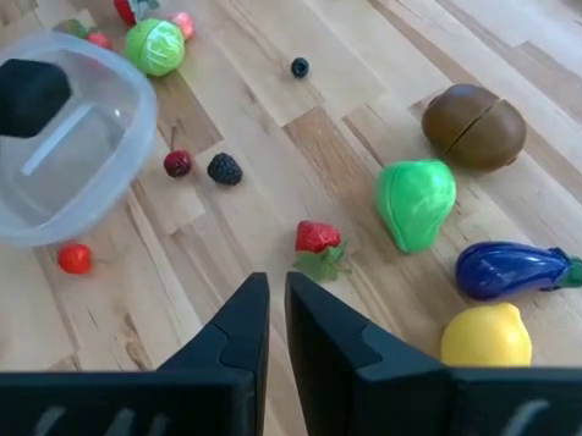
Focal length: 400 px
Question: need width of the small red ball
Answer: about 0.026 m

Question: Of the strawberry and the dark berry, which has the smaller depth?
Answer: the strawberry

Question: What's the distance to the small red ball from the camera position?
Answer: about 0.302 m

